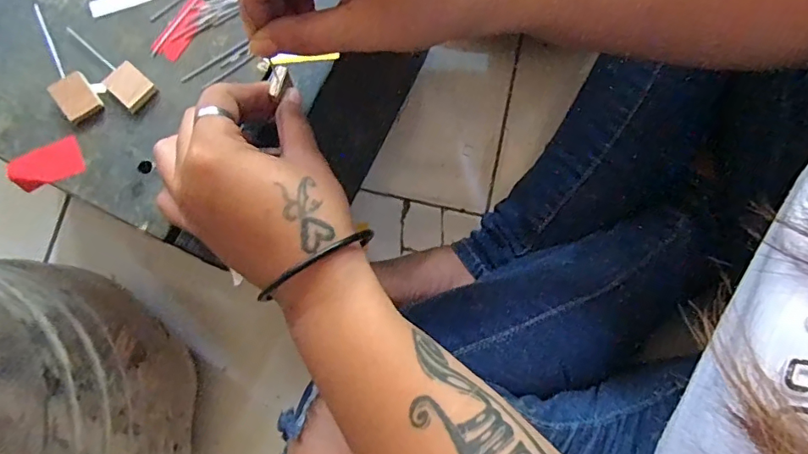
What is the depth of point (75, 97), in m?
0.281
